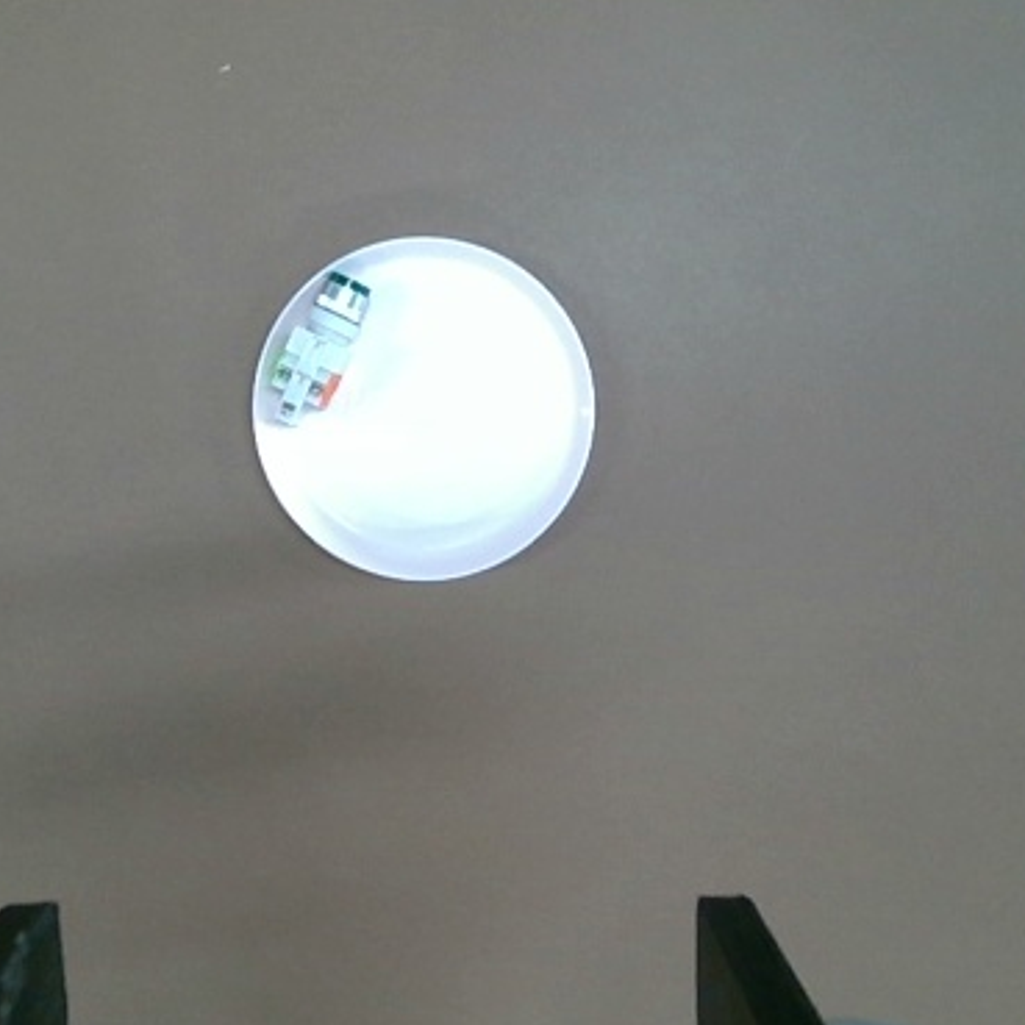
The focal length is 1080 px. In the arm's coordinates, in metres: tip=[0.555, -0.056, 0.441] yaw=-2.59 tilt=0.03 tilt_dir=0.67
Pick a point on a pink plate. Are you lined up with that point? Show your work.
Pink plate: at (423, 409)
Where the gripper would land: (451, 541)
Error right in the picture ≈ -0.014 m
Error up in the picture ≈ 0.073 m
Picture right, in the arm's axes = (cos(yaw), sin(yaw)) = (cos(-2.59), sin(-2.59)) = (-0.852, -0.524)
Picture up, in the arm's axes = (-sin(yaw), cos(yaw)) = (0.524, -0.852)
Move = error right · picture right + error up · picture up = -0.014 · (-0.852, -0.524) + 0.073 · (0.524, -0.852) = (0.050, -0.055) m
New position = tip + move = (0.555, -0.056) + (0.050, -0.055) = (0.605, -0.111) m
Length of the move = √(0.050² + (-0.055)²) = 0.074 m
Lined up (within 0.02 m)? 0.074 ≥ 0.02, so no
